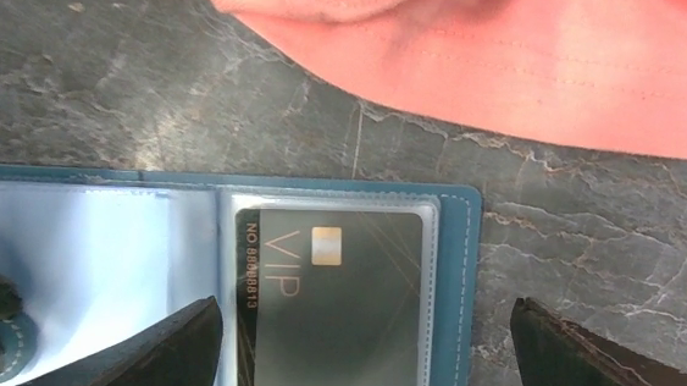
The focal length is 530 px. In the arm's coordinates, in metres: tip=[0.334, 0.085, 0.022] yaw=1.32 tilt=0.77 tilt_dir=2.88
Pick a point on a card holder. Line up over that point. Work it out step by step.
Card holder: pixel (332, 260)
Going straight down, the gripper lands at: (365, 298)
Offset right in the image ≈ -0.010 m
Offset up in the image ≈ 0.012 m
Image right, in the arm's axes = (cos(yaw), sin(yaw)) = (cos(1.32), sin(1.32)) = (0.248, 0.969)
Image up, in the arm's axes = (-sin(yaw), cos(yaw)) = (-0.969, 0.248)
Move = offset right × image right + offset up × image up = -0.010 × (0.248, 0.969) + 0.012 × (-0.969, 0.248) = (-0.014, -0.007) m
Goal = tip + move = (0.334, 0.085) + (-0.014, -0.007) = (0.320, 0.078) m
Distance to move = √((-0.014)² + (-0.007)²) = 0.016 m
Lined up before the move (within 0.02 m)? 0.016 < 0.02, so yes
